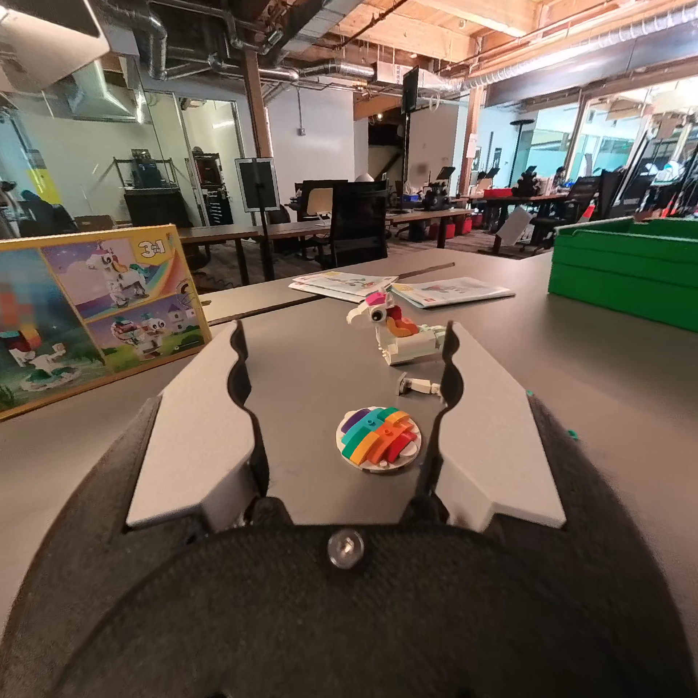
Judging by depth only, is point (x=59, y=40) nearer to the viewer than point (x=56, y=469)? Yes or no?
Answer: No
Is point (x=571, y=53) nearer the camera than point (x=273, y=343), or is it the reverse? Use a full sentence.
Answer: For point (x=571, y=53) versus point (x=273, y=343), closer to the camera is point (x=273, y=343).
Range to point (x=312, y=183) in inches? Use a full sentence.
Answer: Judging by eye, point (x=312, y=183) is 95.5 in from the camera.
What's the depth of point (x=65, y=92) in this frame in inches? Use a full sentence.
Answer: Relative to the camera, point (x=65, y=92) sits at a depth of 164.9 in.
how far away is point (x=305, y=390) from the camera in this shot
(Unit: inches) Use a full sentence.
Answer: In camera coordinates, point (x=305, y=390) has a depth of 11.1 in.
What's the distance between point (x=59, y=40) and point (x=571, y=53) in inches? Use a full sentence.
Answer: The direct distance between point (x=59, y=40) and point (x=571, y=53) works out to 270.3 in.
